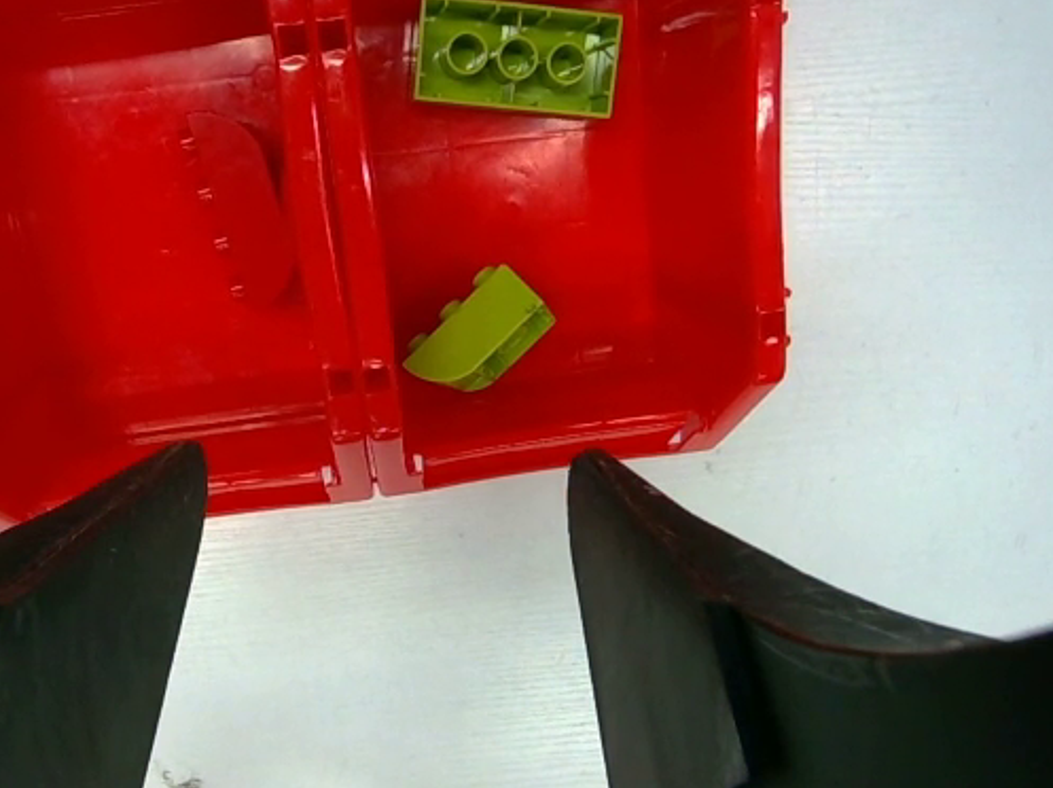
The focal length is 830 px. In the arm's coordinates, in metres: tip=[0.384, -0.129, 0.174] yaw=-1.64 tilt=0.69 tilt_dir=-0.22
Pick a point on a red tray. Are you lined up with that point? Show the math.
Red tray: at (162, 206)
Going straight down, the gripper lands at: (357, 374)
Gap right in the image ≈ -0.062 m
Gap up in the image ≈ 0.043 m
Image right, in the arm's axes = (cos(yaw), sin(yaw)) = (cos(-1.64), sin(-1.64)) = (-0.069, -0.998)
Image up, in the arm's axes = (-sin(yaw), cos(yaw)) = (0.998, -0.069)
Move = gap right × image right + gap up × image up = -0.062 × (-0.069, -0.998) + 0.043 × (0.998, -0.069) = (0.047, 0.059) m
New position = tip + move = (0.384, -0.129) + (0.047, 0.059) = (0.431, -0.070) m
Length of the move = √(0.047² + 0.059²) = 0.075 m
Lined up (within 0.02 m)? 0.075 ≥ 0.02, so no
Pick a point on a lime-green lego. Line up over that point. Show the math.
Lime-green lego: at (488, 329)
Going straight down, the gripper lands at: (357, 374)
Gap right in the image ≈ 0.044 m
Gap up in the image ≈ 0.005 m
Image right, in the arm's axes = (cos(yaw), sin(yaw)) = (cos(-1.64), sin(-1.64)) = (-0.069, -0.998)
Image up, in the arm's axes = (-sin(yaw), cos(yaw)) = (0.998, -0.069)
Move = gap right × image right + gap up × image up = 0.044 × (-0.069, -0.998) + 0.005 × (0.998, -0.069) = (0.002, -0.044) m
New position = tip + move = (0.384, -0.129) + (0.002, -0.044) = (0.386, -0.173) m
Length of the move = √(0.002² + (-0.044)²) = 0.044 m
Already lined up (within 0.02 m)? 0.044 ≥ 0.02, so no
